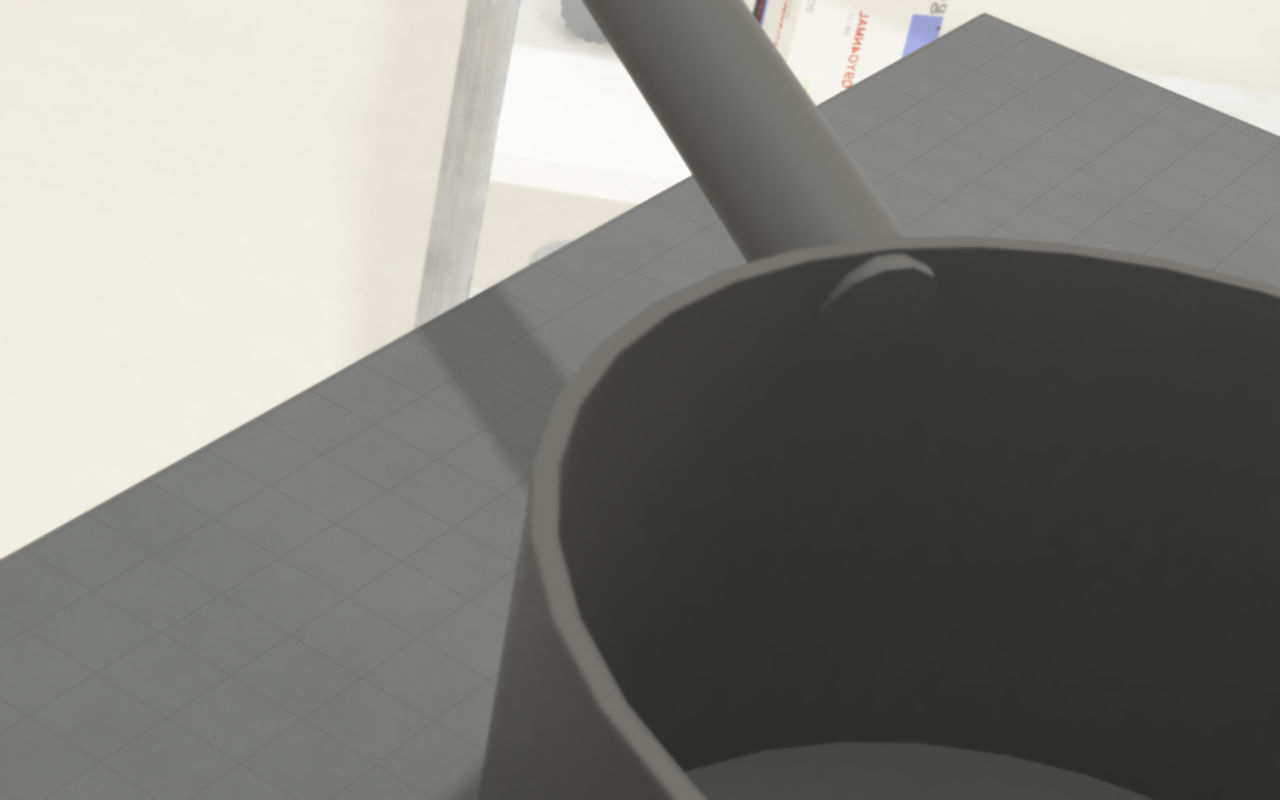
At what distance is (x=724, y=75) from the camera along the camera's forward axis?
38.6cm

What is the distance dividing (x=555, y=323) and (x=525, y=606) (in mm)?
229

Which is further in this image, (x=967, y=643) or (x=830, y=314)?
(x=967, y=643)

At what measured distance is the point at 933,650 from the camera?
40.6 cm

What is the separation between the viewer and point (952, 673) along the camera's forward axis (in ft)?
1.342

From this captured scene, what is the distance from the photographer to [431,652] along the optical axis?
419mm

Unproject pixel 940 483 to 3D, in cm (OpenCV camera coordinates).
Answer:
(4.6, 1.3, 38.8)

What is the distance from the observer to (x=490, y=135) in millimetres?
1442

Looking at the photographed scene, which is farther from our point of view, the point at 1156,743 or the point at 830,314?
the point at 1156,743

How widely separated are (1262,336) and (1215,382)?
0.033ft

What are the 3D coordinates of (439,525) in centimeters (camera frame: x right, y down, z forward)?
(-3.5, 2.2, 44.9)

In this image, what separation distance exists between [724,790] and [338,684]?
0.064 metres

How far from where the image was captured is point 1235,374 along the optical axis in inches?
14.91

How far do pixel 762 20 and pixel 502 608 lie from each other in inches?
46.41

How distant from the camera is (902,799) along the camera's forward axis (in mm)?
403

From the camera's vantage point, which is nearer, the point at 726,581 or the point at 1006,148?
the point at 726,581

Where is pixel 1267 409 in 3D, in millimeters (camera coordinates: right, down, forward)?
(93, 1, 379)

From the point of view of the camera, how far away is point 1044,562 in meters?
0.398

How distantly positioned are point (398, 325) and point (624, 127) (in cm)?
77.9

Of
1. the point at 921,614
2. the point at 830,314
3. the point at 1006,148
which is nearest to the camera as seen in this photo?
the point at 830,314

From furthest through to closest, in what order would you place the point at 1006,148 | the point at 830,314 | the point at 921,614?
the point at 1006,148 > the point at 921,614 > the point at 830,314

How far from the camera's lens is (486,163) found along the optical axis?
4.763 feet

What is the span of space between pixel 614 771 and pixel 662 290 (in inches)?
10.95
